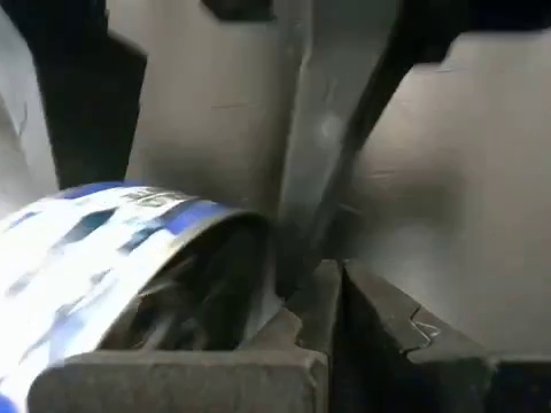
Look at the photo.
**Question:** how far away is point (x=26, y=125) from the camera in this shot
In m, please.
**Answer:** Somewhere near 0.101 m.

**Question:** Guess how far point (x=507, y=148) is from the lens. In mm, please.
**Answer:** It's 138 mm away.

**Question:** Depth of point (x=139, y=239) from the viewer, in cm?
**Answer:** Roughly 7.1 cm from the viewpoint.

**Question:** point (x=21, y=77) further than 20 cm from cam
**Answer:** no

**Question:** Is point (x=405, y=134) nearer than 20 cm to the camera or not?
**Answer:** yes

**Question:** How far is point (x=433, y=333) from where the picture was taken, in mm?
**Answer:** Point (x=433, y=333) sits about 61 mm away.

